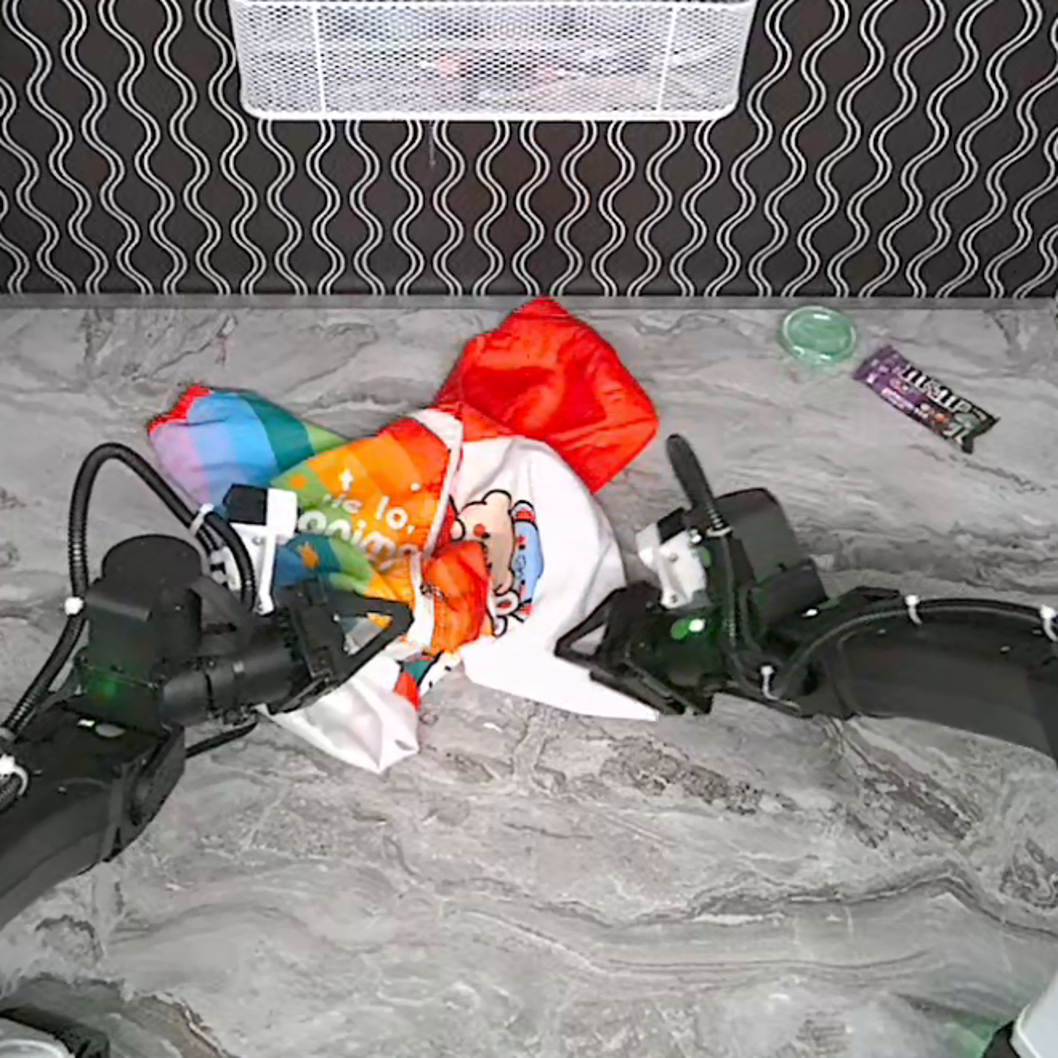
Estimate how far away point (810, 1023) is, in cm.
80.4
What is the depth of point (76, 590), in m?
0.67
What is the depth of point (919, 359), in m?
1.18
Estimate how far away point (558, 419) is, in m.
1.13
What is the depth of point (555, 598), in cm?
97.0
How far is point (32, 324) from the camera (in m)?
1.21
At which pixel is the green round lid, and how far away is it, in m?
(816, 334), 1.187 m
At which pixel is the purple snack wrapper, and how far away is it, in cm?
(888, 374), 114.8 cm
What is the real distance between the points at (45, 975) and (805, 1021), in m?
0.52
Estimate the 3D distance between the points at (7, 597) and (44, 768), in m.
0.43
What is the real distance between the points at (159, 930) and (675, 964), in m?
0.36
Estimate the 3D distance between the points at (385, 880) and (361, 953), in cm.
5.1
